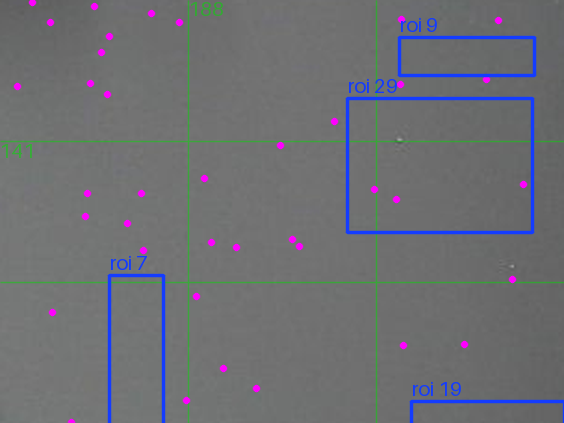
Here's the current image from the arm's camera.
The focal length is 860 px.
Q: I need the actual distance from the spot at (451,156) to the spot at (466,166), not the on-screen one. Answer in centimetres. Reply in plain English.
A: Going straight from the spot at (451,156) to the spot at (466,166) covers 0.7 cm.
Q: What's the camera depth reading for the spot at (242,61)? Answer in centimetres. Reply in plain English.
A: In camera coordinates, the spot at (242,61) has a depth of 36.0 cm.
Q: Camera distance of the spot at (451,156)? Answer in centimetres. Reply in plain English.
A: Seen from the camera, the spot at (451,156) lies at a depth of 35.4 cm.
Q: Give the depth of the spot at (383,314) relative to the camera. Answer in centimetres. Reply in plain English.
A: In this image, the depth of the spot at (383,314) is roughly 35.0 cm.
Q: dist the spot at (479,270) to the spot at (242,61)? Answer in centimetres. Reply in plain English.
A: The distance of the spot at (479,270) from the spot at (242,61) is about 13.0 cm.
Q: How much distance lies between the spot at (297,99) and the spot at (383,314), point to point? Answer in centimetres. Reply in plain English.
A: Going straight from the spot at (297,99) to the spot at (383,314) covers 9.5 cm.
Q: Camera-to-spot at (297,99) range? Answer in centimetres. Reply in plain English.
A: The picture puts the spot at (297,99) at a depth of 35.8 cm.
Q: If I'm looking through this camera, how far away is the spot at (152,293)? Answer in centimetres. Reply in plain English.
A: Looking through the camera, the spot at (152,293) is about 35.3 cm away.
